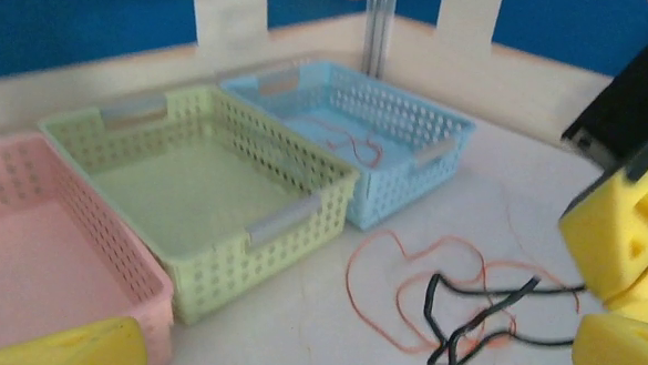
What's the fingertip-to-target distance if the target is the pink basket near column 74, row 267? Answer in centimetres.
approximately 40.5 centimetres
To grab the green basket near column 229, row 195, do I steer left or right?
left
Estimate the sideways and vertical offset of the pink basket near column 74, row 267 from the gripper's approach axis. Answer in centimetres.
26.1 centimetres left, 17.8 centimetres down
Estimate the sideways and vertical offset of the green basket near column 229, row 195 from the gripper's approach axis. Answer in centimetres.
14.9 centimetres left, 17.2 centimetres down
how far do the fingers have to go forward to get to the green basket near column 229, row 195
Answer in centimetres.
approximately 38.4 centimetres
